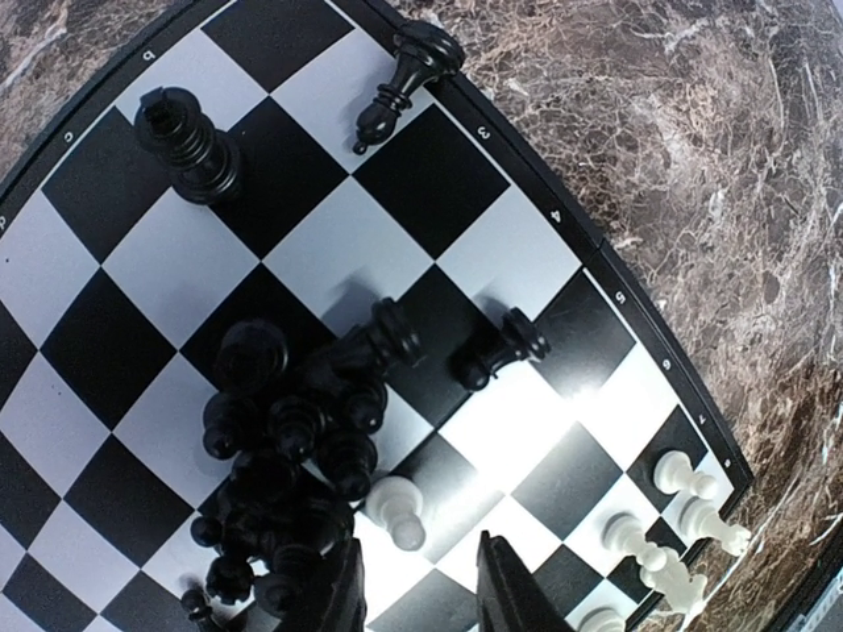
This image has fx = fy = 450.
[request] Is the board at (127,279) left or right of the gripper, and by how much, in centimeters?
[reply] left by 7.6 centimeters
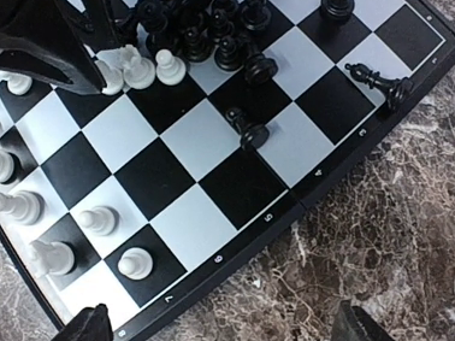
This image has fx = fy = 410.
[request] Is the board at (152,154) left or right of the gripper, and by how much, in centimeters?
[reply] left by 3.6 centimeters
